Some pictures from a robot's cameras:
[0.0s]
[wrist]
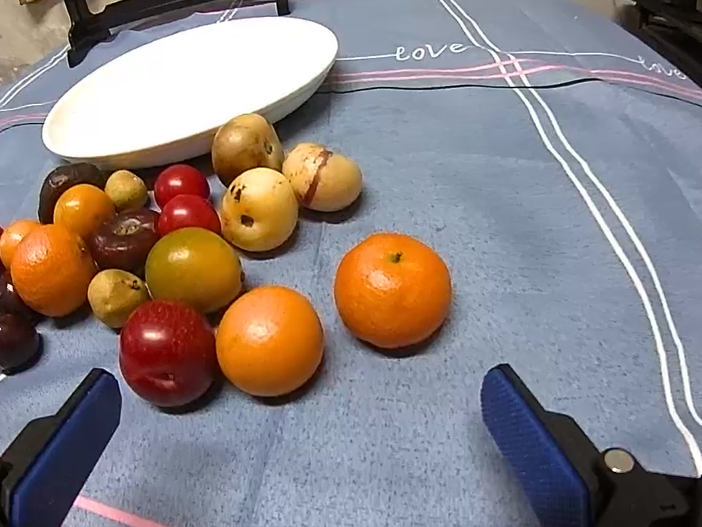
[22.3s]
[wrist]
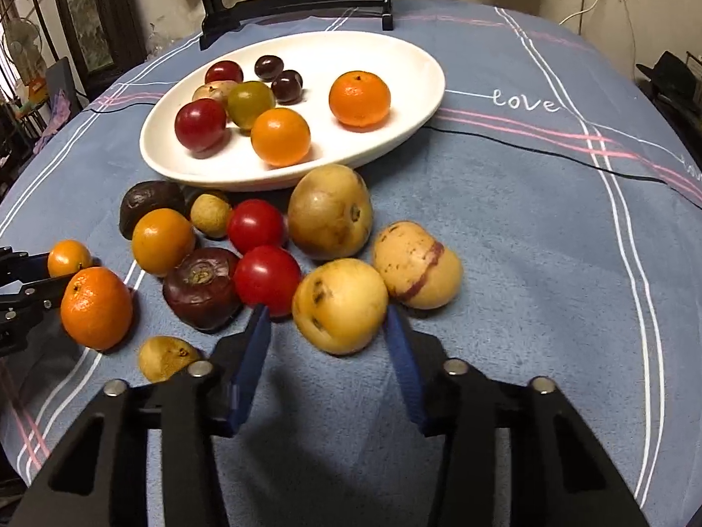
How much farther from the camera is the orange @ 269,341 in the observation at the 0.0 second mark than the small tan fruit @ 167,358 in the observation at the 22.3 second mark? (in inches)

1.1 inches

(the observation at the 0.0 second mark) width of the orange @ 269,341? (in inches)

1.4 inches

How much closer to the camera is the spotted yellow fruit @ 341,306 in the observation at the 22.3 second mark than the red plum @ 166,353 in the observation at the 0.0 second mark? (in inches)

1.4 inches

